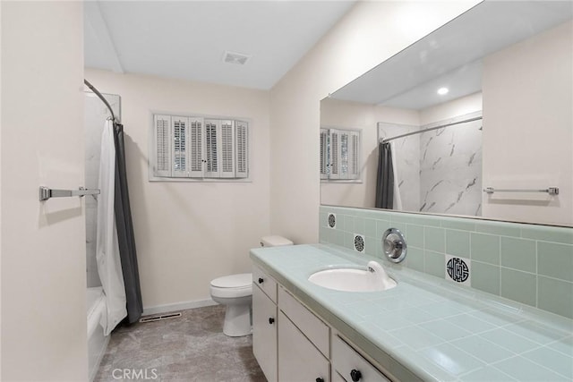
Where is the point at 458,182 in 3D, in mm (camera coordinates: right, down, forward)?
(758, -39, 1218)

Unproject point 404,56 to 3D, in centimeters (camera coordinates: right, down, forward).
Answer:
(61, -70, 144)

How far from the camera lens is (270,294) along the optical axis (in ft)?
5.21

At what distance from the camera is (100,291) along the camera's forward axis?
2.48 m

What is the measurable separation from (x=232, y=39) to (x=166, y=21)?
48 cm

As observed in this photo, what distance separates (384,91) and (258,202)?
2034 mm

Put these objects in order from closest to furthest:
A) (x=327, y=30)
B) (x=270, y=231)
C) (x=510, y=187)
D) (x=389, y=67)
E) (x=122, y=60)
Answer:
(x=510, y=187), (x=389, y=67), (x=327, y=30), (x=122, y=60), (x=270, y=231)

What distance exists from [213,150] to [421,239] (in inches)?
93.2

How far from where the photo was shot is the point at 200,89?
303 centimetres

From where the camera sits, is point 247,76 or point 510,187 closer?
point 510,187

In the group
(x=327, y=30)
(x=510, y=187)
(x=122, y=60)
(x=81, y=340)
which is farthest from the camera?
(x=122, y=60)

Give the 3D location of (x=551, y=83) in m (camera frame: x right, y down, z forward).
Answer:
(0.85, -0.34, 0.88)

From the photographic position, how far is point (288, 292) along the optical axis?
1.35 m

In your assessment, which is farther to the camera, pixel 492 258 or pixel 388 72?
pixel 388 72

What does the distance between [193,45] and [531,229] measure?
2.46 m

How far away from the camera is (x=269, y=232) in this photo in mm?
3326

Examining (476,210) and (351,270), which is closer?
(476,210)

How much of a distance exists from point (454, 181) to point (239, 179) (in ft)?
7.70

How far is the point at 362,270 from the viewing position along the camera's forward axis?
4.96 feet

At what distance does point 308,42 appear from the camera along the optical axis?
88.1 inches

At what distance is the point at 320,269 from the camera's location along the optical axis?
4.93ft

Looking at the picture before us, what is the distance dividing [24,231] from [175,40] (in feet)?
6.37

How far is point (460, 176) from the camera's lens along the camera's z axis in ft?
3.98
